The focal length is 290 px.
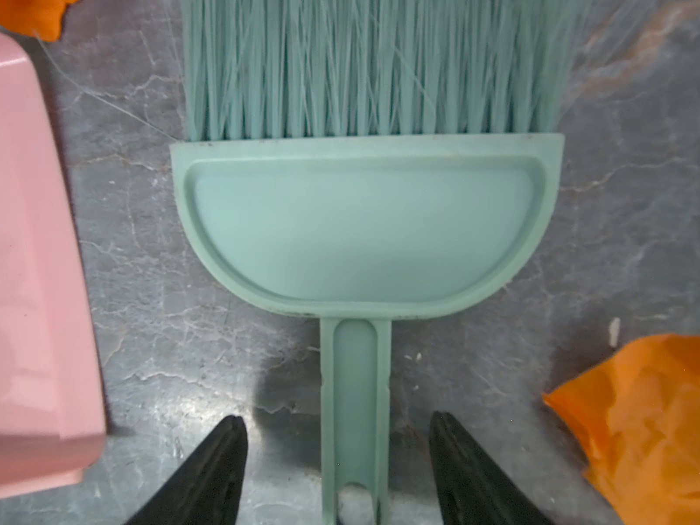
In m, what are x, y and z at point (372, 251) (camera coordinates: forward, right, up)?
(0.093, 0.007, 0.003)

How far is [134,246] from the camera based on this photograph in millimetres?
104

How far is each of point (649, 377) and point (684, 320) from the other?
0.085ft

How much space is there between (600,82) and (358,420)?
12.9 centimetres

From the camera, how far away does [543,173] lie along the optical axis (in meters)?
0.090

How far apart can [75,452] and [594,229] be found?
0.193 meters

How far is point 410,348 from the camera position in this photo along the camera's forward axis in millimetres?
101

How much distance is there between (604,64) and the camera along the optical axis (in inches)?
3.82

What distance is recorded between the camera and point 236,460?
85 millimetres

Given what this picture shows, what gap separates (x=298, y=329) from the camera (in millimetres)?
102

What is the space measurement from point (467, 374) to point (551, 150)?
70 millimetres

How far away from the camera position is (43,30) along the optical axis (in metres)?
0.100

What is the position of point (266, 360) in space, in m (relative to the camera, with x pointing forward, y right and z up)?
(0.103, -0.030, -0.033)

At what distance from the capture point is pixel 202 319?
103mm

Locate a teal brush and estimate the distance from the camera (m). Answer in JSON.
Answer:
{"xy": [362, 228], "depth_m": 0.094}
